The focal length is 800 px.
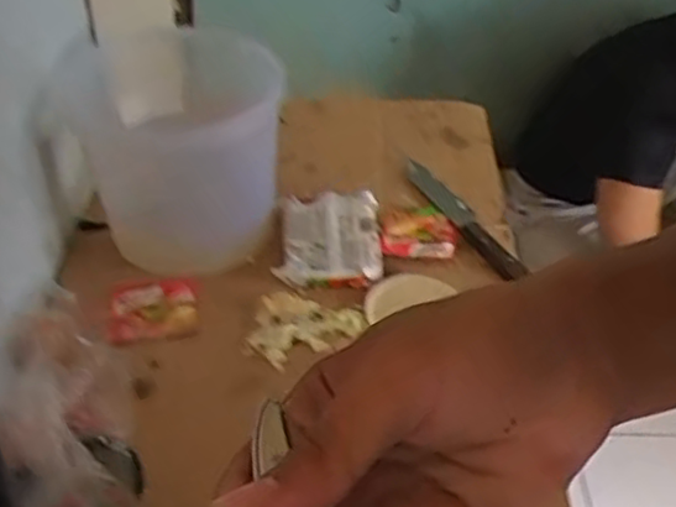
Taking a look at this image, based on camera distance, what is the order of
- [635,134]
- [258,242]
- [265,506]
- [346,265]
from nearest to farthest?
[265,506], [346,265], [258,242], [635,134]

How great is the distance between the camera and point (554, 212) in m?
1.599

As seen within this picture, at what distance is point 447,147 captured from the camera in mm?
973

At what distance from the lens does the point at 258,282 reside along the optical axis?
0.812 m

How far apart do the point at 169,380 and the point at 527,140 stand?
1.040 meters

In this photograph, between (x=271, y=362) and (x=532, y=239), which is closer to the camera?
(x=271, y=362)

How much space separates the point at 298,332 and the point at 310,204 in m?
0.157

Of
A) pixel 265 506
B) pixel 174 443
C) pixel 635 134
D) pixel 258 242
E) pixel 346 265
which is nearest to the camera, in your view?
pixel 265 506

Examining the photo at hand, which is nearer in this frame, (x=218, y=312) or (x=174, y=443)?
(x=174, y=443)

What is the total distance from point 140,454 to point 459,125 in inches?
21.96

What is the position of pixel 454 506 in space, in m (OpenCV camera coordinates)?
(0.038, 0.082, 0.258)

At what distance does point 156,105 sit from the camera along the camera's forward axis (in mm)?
1018

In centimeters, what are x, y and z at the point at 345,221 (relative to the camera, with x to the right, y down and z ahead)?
(0.8, -3.3, 83.5)

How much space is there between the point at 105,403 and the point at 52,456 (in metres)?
0.096

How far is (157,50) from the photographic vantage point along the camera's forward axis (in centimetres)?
89.0

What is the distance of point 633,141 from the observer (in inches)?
59.21

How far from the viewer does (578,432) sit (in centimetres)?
25.8

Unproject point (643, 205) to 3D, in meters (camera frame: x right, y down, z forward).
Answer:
(0.509, -0.079, 1.309)

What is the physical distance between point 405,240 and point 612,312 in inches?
22.98

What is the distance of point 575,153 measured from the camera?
1.538 m

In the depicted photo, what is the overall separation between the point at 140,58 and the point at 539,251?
93.3 cm

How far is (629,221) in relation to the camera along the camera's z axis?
4.348ft

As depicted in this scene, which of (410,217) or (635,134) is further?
(635,134)
